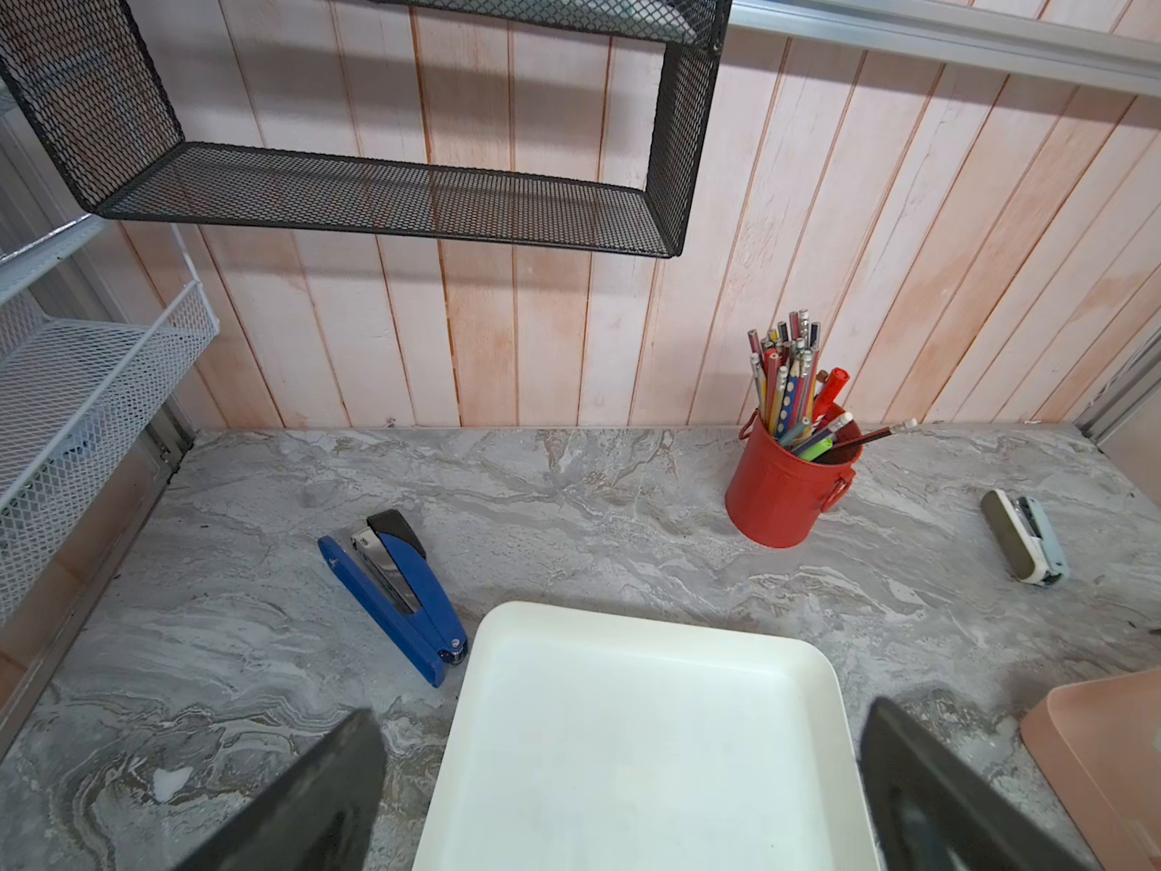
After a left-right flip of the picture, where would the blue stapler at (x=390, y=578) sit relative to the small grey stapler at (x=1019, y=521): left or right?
Right.
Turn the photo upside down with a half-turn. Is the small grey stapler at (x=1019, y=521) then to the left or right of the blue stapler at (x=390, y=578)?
Left.
